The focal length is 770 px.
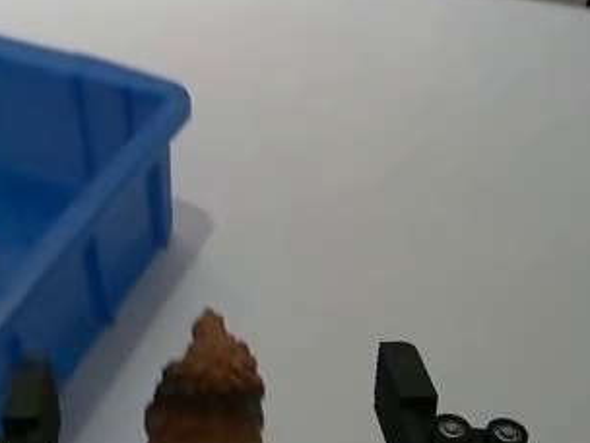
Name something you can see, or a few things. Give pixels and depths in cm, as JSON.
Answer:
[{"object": "box", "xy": [136, 117], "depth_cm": 31.0}]

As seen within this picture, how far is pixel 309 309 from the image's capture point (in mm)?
318

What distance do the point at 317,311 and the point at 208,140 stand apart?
0.121 metres

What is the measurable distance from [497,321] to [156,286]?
139 mm

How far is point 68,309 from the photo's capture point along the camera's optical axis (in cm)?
26.1

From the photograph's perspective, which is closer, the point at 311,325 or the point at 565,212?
the point at 311,325

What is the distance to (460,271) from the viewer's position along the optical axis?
0.338 metres

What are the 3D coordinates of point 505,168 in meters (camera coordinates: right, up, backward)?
(0.102, 0.027, -0.389)

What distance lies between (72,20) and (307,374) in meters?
0.297

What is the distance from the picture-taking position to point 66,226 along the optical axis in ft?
0.795

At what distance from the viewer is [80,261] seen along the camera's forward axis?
260 millimetres

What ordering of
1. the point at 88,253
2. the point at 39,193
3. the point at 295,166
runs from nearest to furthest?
1. the point at 88,253
2. the point at 39,193
3. the point at 295,166

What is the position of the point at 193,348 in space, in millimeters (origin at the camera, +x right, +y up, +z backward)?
(-29, -35, -214)

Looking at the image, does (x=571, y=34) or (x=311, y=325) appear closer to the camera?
(x=311, y=325)

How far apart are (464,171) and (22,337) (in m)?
0.234

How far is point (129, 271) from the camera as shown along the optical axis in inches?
12.00

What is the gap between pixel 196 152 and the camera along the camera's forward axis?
38.5 centimetres

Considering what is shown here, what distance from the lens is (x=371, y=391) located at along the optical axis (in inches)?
11.48
